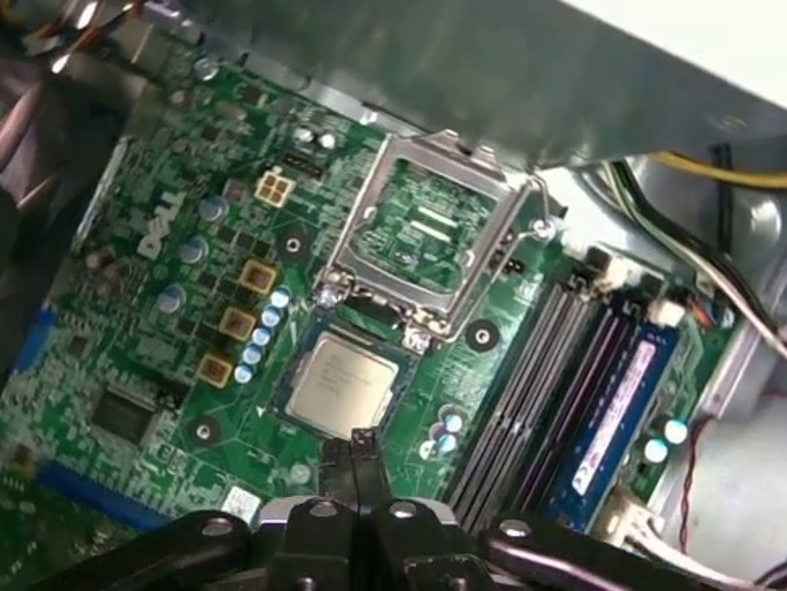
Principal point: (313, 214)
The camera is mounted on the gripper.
[request] camera frame is x right, y down, z forward. where is the pale square, in millimeters?
[reply] (11, 62, 226)
